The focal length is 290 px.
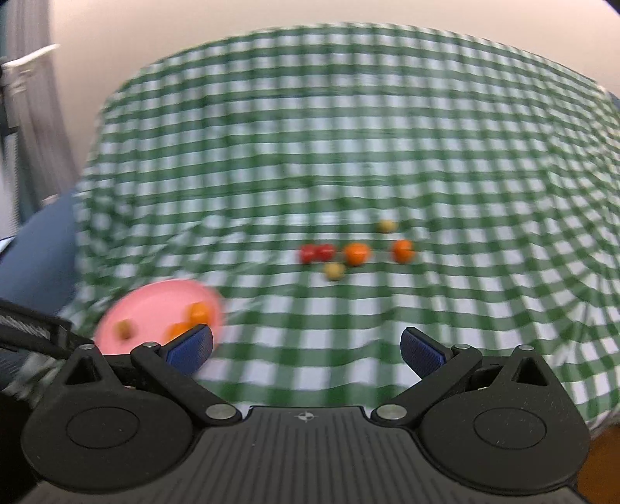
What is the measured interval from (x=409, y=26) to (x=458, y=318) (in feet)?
2.361

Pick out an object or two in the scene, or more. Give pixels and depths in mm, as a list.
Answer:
- loose red fruits (321, 253): 480 mm
- cloth (349, 136): 609 mm
- plate (155, 306): 407 mm

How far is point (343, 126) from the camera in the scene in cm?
60.9

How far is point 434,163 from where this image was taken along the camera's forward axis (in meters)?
0.570

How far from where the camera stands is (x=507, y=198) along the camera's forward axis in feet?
1.620

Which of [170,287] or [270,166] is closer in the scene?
[170,287]

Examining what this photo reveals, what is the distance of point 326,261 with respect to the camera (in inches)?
19.04

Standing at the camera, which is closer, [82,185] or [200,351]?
[200,351]

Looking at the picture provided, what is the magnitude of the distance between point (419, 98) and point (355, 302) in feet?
1.718

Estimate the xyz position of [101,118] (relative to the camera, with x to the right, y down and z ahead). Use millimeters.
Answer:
(-562, -388, 575)

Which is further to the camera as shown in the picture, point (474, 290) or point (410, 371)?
point (474, 290)

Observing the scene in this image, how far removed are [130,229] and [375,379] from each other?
0.581 metres

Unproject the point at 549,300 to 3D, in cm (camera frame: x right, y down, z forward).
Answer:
(37.4, 6.2, 32.8)

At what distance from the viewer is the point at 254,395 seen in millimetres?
293

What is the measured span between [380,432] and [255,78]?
28.70 inches

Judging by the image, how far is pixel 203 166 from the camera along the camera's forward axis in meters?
0.624

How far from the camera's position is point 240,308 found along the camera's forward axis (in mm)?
412

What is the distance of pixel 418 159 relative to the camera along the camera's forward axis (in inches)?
22.88
